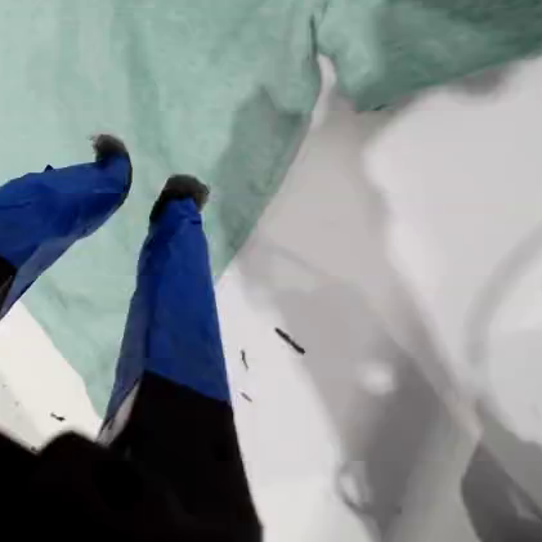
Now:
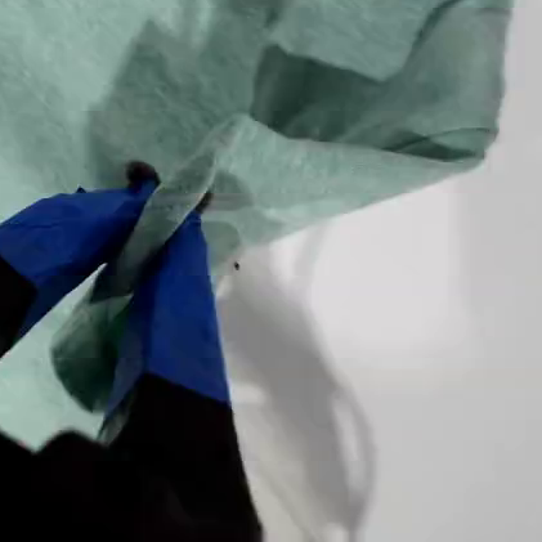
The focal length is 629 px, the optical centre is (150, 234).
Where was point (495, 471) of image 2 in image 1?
out of view
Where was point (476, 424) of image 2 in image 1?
out of view
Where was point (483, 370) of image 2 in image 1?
out of view
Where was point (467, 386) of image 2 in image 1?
out of view
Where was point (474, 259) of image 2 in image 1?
out of view
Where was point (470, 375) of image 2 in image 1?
out of view
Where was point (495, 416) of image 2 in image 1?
out of view
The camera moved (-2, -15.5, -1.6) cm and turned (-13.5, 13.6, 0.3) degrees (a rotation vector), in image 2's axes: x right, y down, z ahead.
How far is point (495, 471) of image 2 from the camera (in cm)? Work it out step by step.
Match in image 1: out of view, so can't triangulate
Depth by eye ≈ 23.0 cm
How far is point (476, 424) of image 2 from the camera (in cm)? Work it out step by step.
Match in image 1: out of view, so can't triangulate
Depth by eye ≈ 22.5 cm
